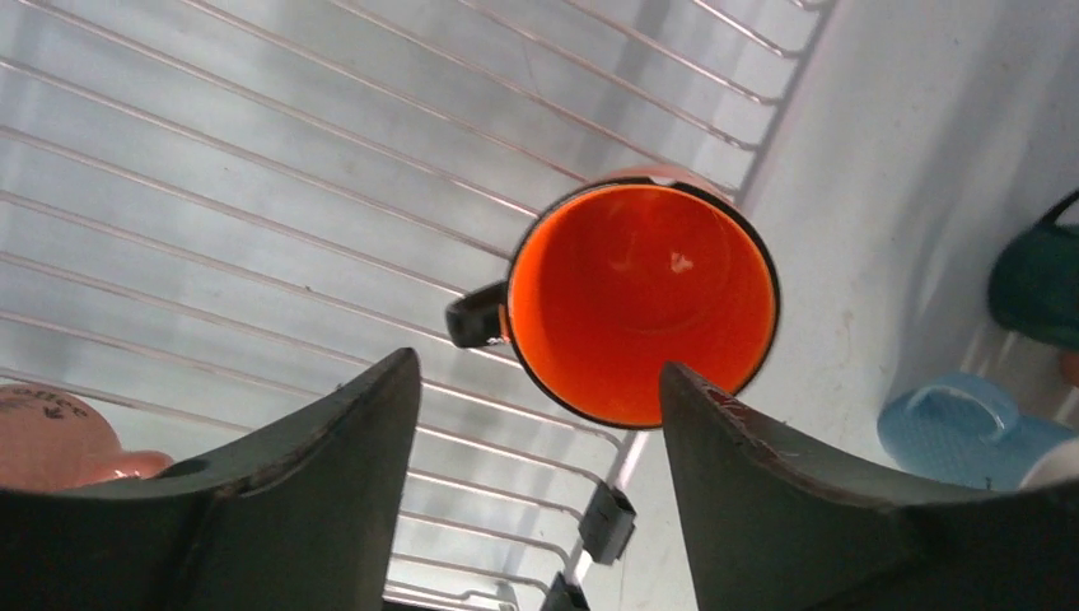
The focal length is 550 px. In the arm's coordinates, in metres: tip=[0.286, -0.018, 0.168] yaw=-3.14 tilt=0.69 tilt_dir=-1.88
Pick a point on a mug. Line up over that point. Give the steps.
Mug: pixel (957, 433)
Spot straight below the gripper: (496, 316)
Gap right in the image ≈ 0.295 m
Gap up in the image ≈ -0.103 m
Image right, in the arm's axes = (cos(yaw), sin(yaw)) = (cos(-3.14), sin(-3.14)) = (-1.000, -0.002)
Image up, in the arm's axes = (-sin(yaw), cos(yaw)) = (0.002, -1.000)
Move = gap right * image right + gap up * image up = 0.295 * (-1.000, -0.002) + (-0.103) * (0.002, -1.000) = (-0.295, 0.102) m
Goal = tip + move = (0.286, -0.018) + (-0.295, 0.102) = (-0.009, 0.084) m
Distance to move = sqrt((-0.295)^2 + 0.102^2) = 0.312 m
Lined up to begin with (within 0.02 m)? 0.312 >= 0.02, so no
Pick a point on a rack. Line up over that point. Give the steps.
Rack: pixel (286, 164)
Spot straight below the gripper: (496, 316)
Gap right in the image ≈ -0.086 m
Gap up in the image ≈ 0.059 m
Image right, in the arm's axes = (cos(yaw), sin(yaw)) = (cos(-3.14), sin(-3.14)) = (-1.000, -0.002)
Image up, in the arm's axes = (-sin(yaw), cos(yaw)) = (0.002, -1.000)
Move = gap right * image right + gap up * image up = -0.086 * (-1.000, -0.002) + 0.059 * (0.002, -1.000) = (0.086, -0.059) m
Goal = tip + move = (0.286, -0.018) + (0.086, -0.059) = (0.372, -0.077) m
Distance to move = sqrt(0.086^2 + (-0.059)^2) = 0.104 m
Lined up to begin with (within 0.02 m)? 0.104 >= 0.02, so no
